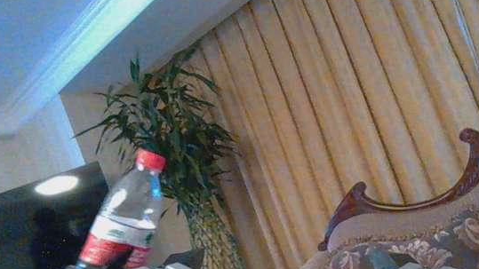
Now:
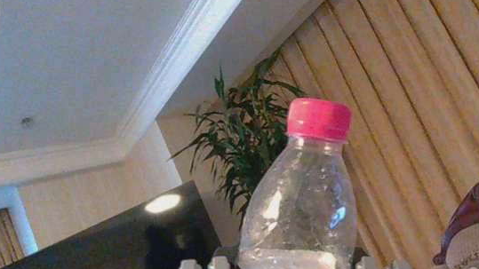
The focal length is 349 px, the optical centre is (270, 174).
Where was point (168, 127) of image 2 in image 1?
[74, 104]
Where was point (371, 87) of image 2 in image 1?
[281, 91]
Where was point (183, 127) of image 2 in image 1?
[91, 106]
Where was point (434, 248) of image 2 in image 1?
[320, 237]
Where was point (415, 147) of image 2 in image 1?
[313, 149]
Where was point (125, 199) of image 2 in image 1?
[14, 176]
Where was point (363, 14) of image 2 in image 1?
[279, 23]
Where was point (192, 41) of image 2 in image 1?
[108, 19]
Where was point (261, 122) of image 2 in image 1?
[175, 111]
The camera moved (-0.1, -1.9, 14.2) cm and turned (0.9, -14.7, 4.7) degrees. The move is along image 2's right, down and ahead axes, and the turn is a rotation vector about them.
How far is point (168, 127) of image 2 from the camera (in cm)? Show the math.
In image 1: (74, 104)
Lens distortion: small
With the camera's turn undone = (74, 104) rotated by (-0.9, 14.7, -4.7) degrees = (175, 128)
Disparity in x = 175 - 168 = 7 px, too small to triangulate
Estimated depth ≈ 283.1 cm
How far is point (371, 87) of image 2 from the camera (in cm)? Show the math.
In image 1: (281, 91)
Lens distortion: small
With the camera's turn undone = (281, 91) rotated by (-0.9, 14.7, -4.7) degrees = (366, 89)
Disparity in x = 366 - 371 = -5 px, too small to triangulate
Estimated depth ≈ 229.0 cm
